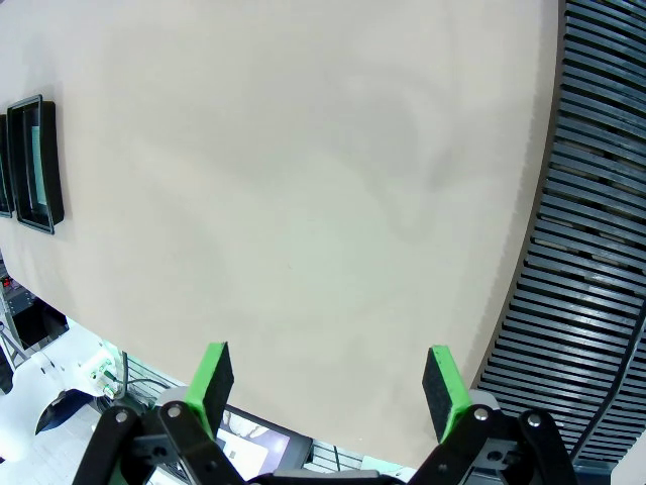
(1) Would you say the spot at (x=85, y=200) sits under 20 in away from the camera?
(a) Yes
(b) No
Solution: a
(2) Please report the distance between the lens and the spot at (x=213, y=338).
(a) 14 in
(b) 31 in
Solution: a
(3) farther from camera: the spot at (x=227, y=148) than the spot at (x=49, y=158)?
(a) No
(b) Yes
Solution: a
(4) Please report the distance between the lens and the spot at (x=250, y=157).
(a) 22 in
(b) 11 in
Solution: b
